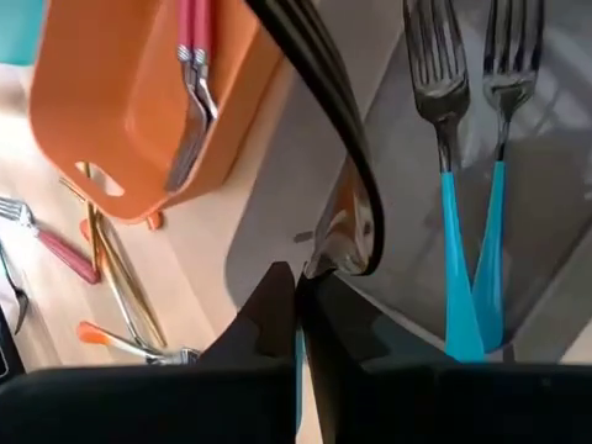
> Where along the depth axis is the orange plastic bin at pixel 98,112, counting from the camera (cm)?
Approximately 29.4cm.
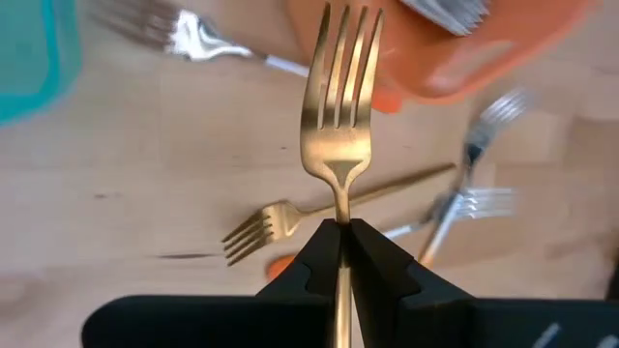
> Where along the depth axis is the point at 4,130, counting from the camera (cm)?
Approximately 12.8cm.
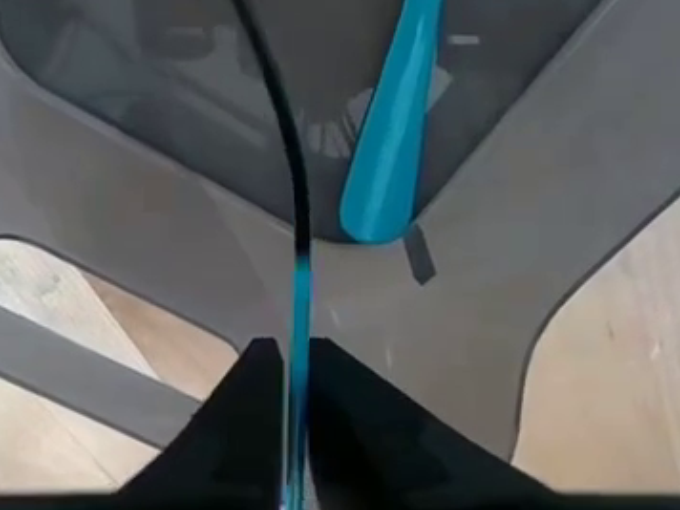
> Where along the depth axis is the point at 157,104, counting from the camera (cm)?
Approximately 15.1cm.
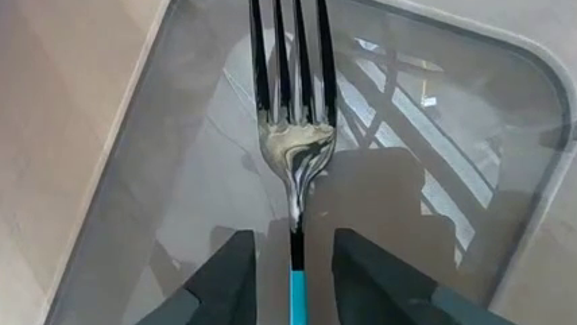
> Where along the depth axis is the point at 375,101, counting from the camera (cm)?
Approximately 13.2cm.
